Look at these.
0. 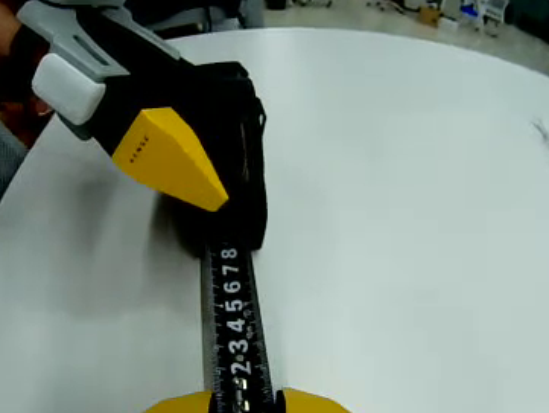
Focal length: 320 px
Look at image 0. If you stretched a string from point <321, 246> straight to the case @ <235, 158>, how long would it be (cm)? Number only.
6.9
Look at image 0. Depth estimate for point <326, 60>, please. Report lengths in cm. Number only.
36.8
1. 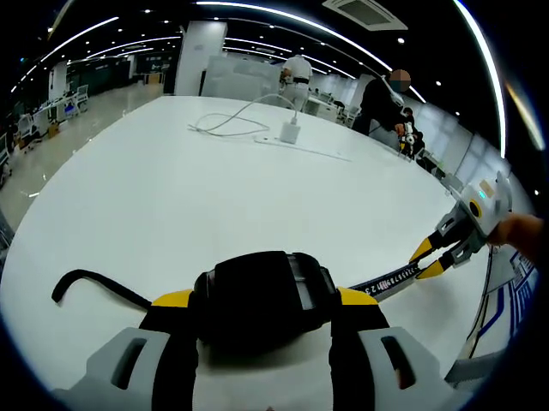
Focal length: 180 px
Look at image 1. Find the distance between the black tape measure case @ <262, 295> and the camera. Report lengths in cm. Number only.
7.2
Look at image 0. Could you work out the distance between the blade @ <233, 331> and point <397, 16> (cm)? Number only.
395.3
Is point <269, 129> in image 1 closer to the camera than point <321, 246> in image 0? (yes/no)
no
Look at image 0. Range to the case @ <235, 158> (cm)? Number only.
15.5
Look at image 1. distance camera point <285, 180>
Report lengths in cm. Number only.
30.8
